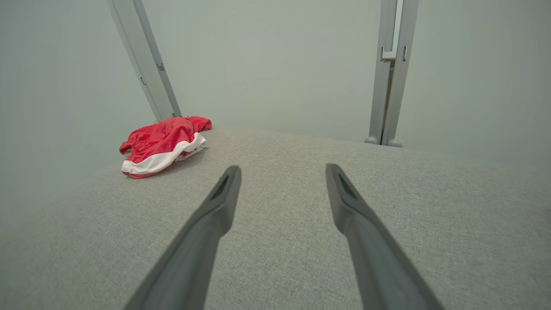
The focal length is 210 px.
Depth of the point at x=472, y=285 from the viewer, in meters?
The depth is 0.171 m.
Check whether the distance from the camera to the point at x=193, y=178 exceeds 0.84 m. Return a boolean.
false
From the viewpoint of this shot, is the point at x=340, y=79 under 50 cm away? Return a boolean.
false
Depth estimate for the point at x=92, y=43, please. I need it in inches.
That's 32.4 in.
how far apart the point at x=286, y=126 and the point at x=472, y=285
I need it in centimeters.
That's roughly 71.8 cm.
